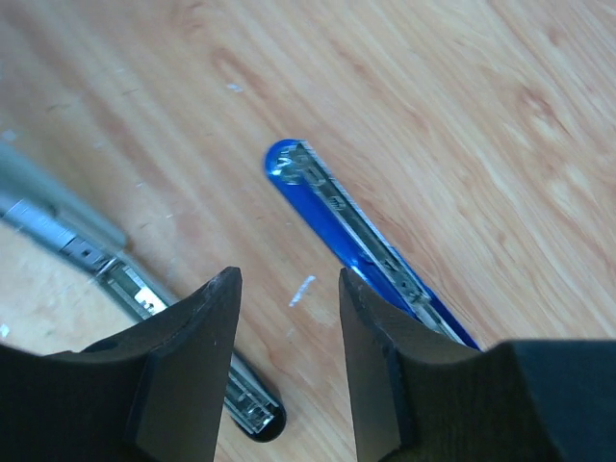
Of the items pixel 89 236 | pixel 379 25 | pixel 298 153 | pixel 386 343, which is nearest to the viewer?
pixel 386 343

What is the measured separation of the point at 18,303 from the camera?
23.2 centimetres

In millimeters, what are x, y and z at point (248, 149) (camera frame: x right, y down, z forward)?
(-41, -57, 272)

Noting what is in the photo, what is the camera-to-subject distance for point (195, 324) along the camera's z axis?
0.091 meters

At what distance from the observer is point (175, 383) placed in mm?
76

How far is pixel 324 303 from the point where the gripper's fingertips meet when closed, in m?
0.123

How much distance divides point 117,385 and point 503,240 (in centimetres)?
30.6

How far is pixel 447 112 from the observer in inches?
12.01

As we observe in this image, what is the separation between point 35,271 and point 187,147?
126 millimetres

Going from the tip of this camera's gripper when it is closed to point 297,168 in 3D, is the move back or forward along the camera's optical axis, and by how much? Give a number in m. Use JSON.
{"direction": "forward", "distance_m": 0.103}

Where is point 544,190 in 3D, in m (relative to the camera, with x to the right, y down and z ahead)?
(0.200, -0.032, 0.310)

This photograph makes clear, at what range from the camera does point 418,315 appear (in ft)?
0.810

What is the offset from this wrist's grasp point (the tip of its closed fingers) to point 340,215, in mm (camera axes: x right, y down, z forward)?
(30, -29, 104)

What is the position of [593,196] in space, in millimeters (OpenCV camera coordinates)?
(247, -27, 317)

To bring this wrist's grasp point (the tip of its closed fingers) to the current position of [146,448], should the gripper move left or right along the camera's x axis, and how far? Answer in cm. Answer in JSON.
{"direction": "left", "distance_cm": 2.3}

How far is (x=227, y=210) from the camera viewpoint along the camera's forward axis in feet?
0.863

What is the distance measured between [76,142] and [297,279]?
178 mm

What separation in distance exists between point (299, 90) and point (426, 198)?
0.421ft

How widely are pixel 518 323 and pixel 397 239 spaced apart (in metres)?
0.117

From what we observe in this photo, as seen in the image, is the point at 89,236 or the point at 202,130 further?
the point at 202,130

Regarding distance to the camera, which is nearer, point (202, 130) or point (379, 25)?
point (202, 130)

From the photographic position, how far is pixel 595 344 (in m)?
0.034

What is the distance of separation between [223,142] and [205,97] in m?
0.037

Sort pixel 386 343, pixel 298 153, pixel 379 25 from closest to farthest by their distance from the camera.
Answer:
pixel 386 343 → pixel 298 153 → pixel 379 25

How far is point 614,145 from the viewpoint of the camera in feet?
1.078

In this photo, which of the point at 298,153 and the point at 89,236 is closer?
the point at 89,236

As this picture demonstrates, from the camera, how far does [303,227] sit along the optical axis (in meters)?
0.271
